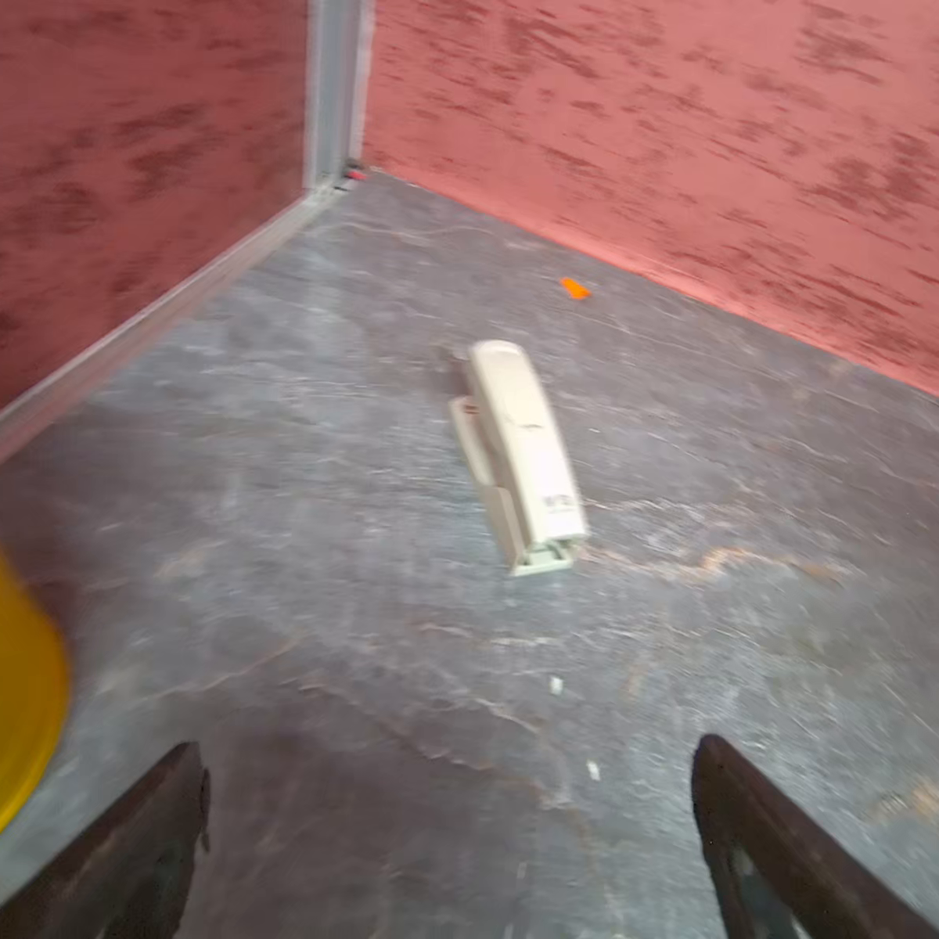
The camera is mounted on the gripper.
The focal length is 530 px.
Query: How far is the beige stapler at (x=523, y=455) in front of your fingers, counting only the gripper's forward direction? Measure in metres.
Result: around 0.140 m
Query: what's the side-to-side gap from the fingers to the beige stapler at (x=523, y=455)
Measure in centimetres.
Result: 3.2 cm right
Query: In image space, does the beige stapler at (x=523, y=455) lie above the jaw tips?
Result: yes
